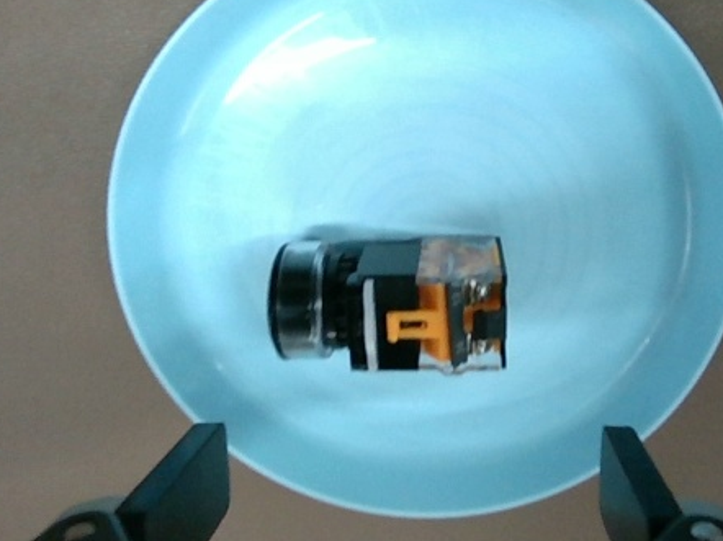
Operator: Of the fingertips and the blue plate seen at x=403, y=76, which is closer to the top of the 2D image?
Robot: The blue plate seen at x=403, y=76.
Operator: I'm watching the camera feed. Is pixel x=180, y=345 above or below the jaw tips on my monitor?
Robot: Above.
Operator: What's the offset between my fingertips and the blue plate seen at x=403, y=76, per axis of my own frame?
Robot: Left by 0.4 cm, up by 10.2 cm and forward by 2.7 cm.
